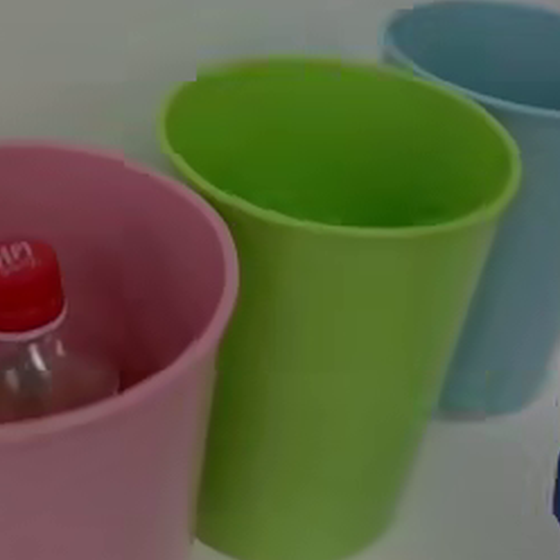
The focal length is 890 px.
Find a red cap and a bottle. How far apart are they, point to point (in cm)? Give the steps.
Red cap: at (16, 283), depth: about 33.5 cm
Bottle: at (23, 348), depth: about 34.6 cm
Difference across the image: about 2.6 cm
Depth difference = 34.6 - 33.5 = 1.1 cm
Total distance = sqrt(difference across the image^2 + depth difference^2) = sqrt(2.6^2 + 1.1^2) = 2.8 cm
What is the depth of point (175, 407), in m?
0.28
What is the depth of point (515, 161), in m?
0.39
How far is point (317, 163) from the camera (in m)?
0.48
